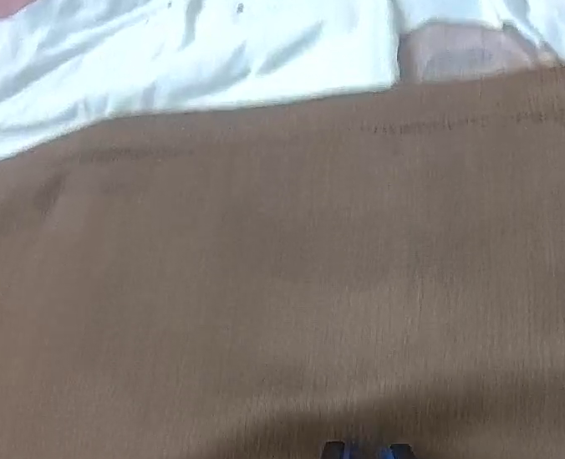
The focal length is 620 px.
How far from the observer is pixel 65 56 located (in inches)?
13.25

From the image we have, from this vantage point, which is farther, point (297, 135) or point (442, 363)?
point (297, 135)

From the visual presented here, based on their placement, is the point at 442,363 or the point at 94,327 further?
the point at 94,327

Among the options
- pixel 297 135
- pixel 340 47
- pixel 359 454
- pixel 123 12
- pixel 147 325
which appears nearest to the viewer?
pixel 359 454

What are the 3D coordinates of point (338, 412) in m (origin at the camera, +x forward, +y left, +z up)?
(0.161, -0.015, -0.049)

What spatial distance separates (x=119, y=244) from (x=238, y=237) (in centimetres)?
4.5

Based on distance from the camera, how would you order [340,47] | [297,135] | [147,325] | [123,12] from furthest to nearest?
[123,12]
[340,47]
[297,135]
[147,325]

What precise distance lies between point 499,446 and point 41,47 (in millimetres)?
321

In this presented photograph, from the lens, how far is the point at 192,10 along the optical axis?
33.2 centimetres

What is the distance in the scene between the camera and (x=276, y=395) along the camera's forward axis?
0.169 meters

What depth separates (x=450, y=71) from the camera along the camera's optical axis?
0.256 meters

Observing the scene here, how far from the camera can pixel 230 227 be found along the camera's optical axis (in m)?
0.211

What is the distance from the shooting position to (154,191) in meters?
0.230

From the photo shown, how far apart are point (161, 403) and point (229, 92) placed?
0.157 meters

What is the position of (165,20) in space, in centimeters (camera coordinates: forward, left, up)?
(33.4, 6.8, 11.8)

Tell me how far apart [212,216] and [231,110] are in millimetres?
53

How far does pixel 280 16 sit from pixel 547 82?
0.478 feet

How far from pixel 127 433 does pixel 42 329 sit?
0.183 feet

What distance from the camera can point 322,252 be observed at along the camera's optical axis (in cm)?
19.6

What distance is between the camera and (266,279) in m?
0.195

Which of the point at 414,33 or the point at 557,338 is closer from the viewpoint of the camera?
the point at 557,338

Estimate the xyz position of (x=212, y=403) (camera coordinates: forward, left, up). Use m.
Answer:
(0.172, 0.021, -0.049)

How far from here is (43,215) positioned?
0.238 m
